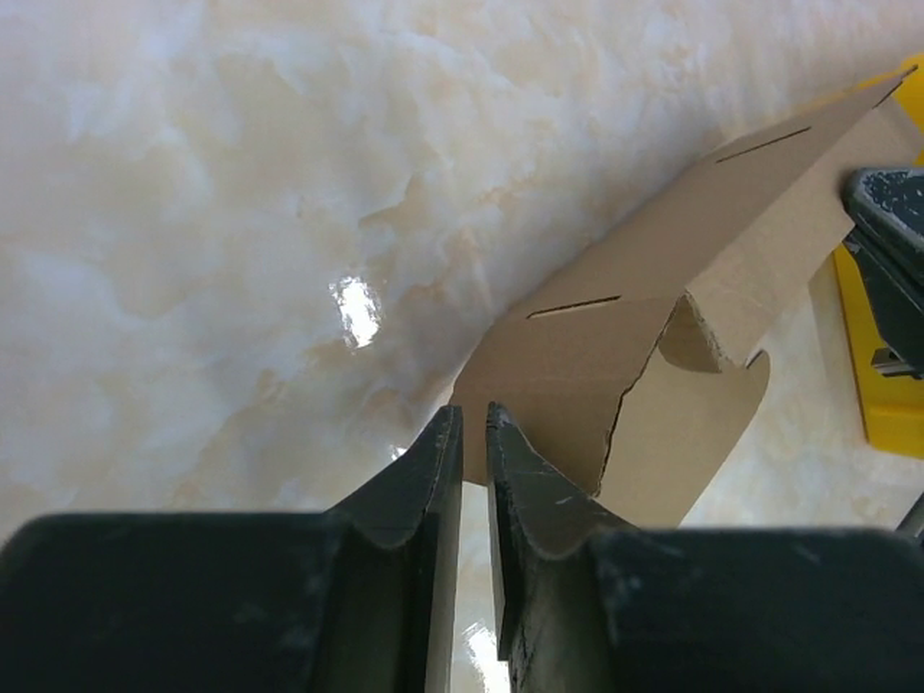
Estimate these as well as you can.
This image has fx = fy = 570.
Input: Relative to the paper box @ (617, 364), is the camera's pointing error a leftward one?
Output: yes
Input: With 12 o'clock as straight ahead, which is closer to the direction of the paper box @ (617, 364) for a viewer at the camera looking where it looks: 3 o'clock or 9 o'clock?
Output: 3 o'clock
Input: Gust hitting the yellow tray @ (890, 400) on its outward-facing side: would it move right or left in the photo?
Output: left
